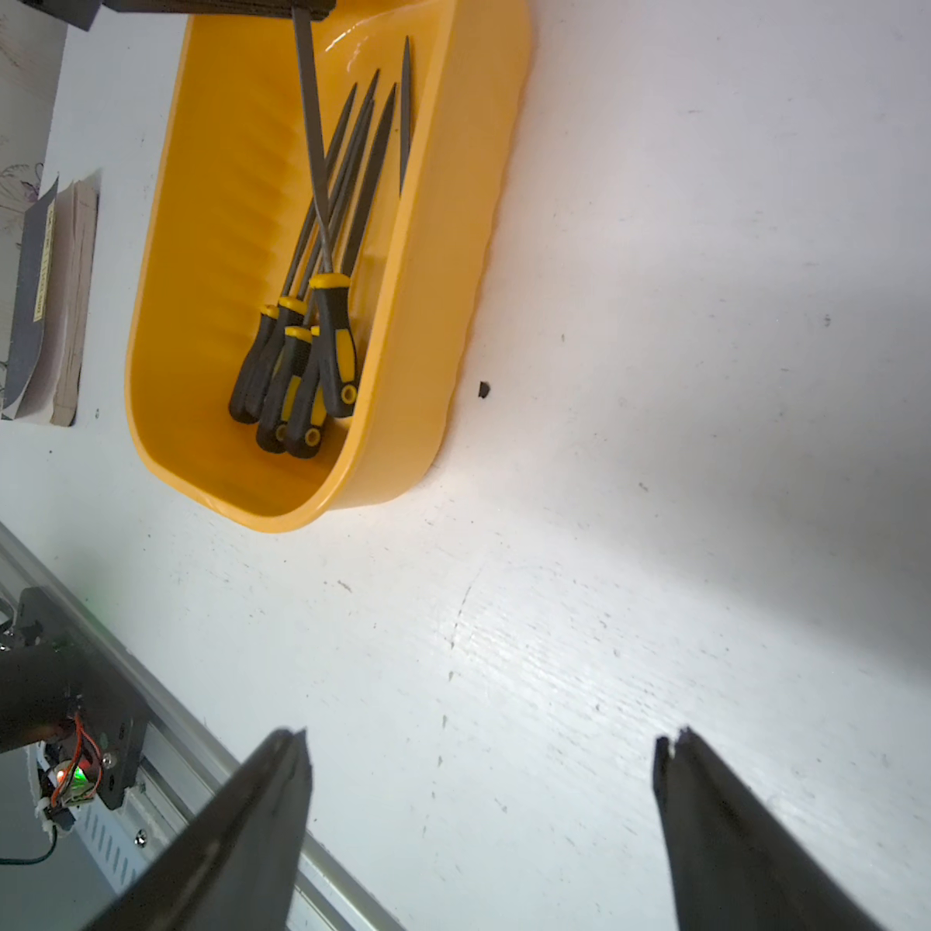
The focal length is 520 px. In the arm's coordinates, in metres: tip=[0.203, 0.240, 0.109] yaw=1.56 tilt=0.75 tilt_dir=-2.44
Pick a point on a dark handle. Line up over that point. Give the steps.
Dark handle: at (331, 285)
Spot straight below the gripper: (626, 641)
Gap right in the picture ≈ -0.126 m
Gap up in the picture ≈ 0.138 m
Picture right, in the arm's axes = (cos(yaw), sin(yaw)) = (cos(1.56), sin(1.56)) = (0.011, 1.000)
Picture up, in the arm's axes = (-sin(yaw), cos(yaw)) = (-1.000, 0.011)
Move = gap right × picture right + gap up × picture up = -0.126 × (0.011, 1.000) + 0.138 × (-1.000, 0.011) = (-0.139, -0.124) m
Goal = tip + move = (0.203, 0.240) + (-0.139, -0.124) = (0.064, 0.116) m
Distance to move = √((-0.139)² + (-0.124)²) = 0.186 m
Lined up to begin with (within 0.02 m)? 0.186 ≥ 0.02, so no
